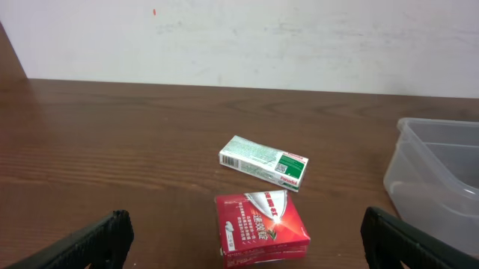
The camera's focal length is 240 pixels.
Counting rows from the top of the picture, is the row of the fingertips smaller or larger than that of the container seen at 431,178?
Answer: larger
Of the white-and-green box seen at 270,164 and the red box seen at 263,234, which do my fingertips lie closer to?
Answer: the red box
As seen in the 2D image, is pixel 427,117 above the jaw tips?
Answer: yes
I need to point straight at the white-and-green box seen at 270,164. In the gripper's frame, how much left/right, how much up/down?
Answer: right by 4.0 centimeters and down by 11.0 centimeters
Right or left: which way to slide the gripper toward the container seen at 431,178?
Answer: right
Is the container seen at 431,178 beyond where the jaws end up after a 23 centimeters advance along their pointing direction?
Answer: no
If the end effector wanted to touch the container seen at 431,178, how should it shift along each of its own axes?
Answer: right by 18.8 centimeters, down by 7.1 centimeters and forward by 12.3 centimeters
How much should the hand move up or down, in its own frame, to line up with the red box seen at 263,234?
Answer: down by 11.7 centimeters
